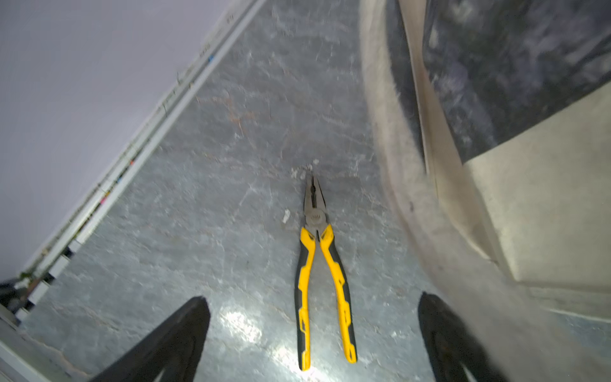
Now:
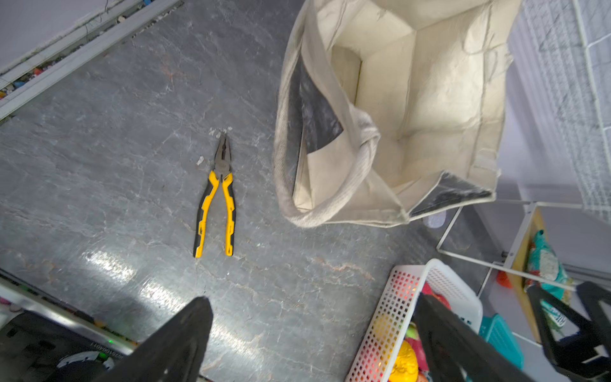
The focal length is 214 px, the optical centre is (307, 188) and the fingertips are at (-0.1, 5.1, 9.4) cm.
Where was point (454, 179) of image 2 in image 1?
out of view
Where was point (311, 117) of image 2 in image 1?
[462, 89]
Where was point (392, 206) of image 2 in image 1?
out of view
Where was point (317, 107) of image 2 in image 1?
[484, 58]
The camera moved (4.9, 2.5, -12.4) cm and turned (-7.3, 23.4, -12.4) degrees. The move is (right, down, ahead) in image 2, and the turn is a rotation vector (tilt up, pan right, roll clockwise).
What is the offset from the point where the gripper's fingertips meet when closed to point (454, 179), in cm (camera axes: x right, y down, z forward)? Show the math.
Match in image 1: out of view, so can't triangulate
Depth by eye ≈ 21.7 cm
Right of the camera = (x - centre x) * depth / focal length = (454 - 307) * 21.7 / 214 = 14.9 cm
Down from the camera = (y - centre y) * depth / focal length = (179 - 188) * 21.7 / 214 = -0.9 cm
From the fingertips = (right, down, depth) - fingertips = (14.9, -0.9, 21.7) - (-0.1, 5.1, 9.4) = (15.0, -6.0, 12.3) cm
Between the fingers? no
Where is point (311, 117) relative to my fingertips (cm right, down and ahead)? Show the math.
Match in image 1: (462, 89)
Lens distortion: small
Corrected for the turn = (462, 89) rotated by (7.3, -23.4, 12.4) degrees = (376, 100)
Parallax in x = 376 - 311 = 65 px
Pixels from centre = 376 - 307 = 69 px
Depth = (focal length * move right - pixels from centre * move ahead) / parallax = (214 * 4.9 - 69 * (-12.4)) / 65 = (1048.6 - (-855.6)) / 65 = 1904.2 / 65 = 29.3 cm
Right of the camera ≈ 0.5 cm
Down from the camera ≈ -9.0 cm
From the fingertips = (right, down, depth) - fingertips = (0.5, -9.0, 29.3) - (-0.1, 5.1, 9.4) = (0.6, -14.1, 19.9) cm
Between the fingers? no
